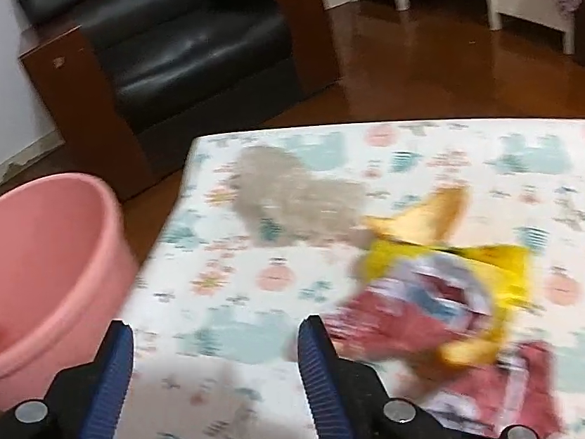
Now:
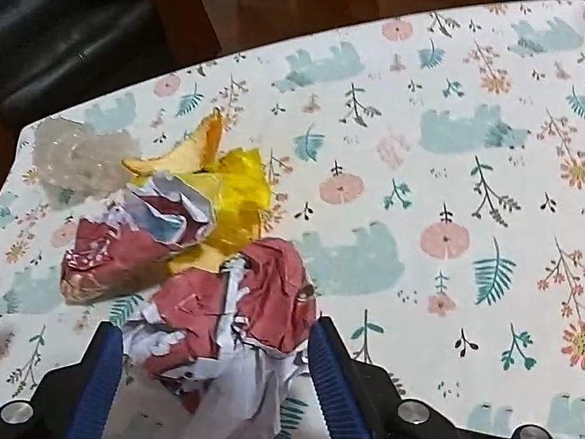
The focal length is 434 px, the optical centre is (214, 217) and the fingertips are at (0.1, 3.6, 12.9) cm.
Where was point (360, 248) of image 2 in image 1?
[578, 351]
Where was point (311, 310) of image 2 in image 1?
[556, 405]
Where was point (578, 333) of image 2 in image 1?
out of view
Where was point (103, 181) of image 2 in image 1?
[330, 229]
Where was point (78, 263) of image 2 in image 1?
[340, 331]
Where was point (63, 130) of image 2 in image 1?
[288, 166]
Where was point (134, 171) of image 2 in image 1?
[377, 232]
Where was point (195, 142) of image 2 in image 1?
[428, 210]
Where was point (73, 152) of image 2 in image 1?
[300, 192]
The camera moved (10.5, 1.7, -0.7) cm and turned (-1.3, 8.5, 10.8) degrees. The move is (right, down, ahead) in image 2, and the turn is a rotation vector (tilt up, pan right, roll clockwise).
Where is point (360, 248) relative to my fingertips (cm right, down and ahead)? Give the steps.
In image 1: (578, 351)
Lens distortion: too large to triangulate
Depth ≈ 19.1 cm
Right of the camera ≈ 6.7 cm
Down from the camera ≈ 1.4 cm
From the fingertips = (right, down, depth) − fingertips = (6.7, 1.4, 19.1) − (0.1, 3.6, 12.9) = (6.6, -2.2, 6.2) cm
Between the fingers? no
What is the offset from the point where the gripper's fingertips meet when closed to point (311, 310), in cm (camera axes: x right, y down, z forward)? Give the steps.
In image 1: (556, 405)
Lens distortion: too large to triangulate
Depth ≈ 16.3 cm
Right of the camera ≈ 3.8 cm
Down from the camera ≈ 3.6 cm
From the fingertips = (right, down, depth) − fingertips = (3.8, 3.6, 16.3) − (0.1, 3.6, 12.9) = (3.7, 0.0, 3.4) cm
Between the fingers? no
